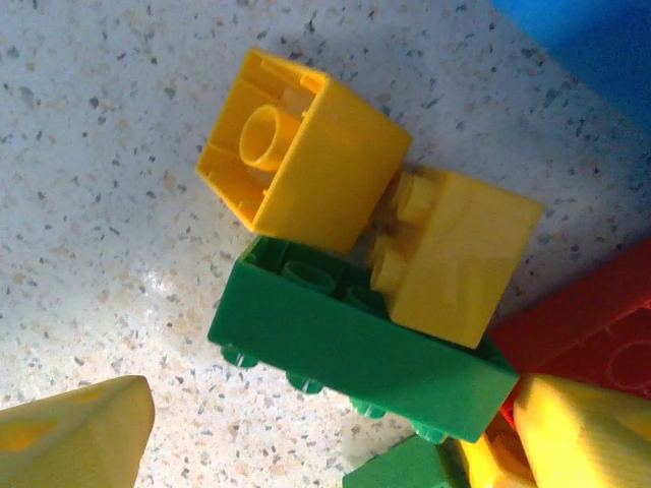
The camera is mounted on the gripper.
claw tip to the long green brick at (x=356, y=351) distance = 1.8 cm.
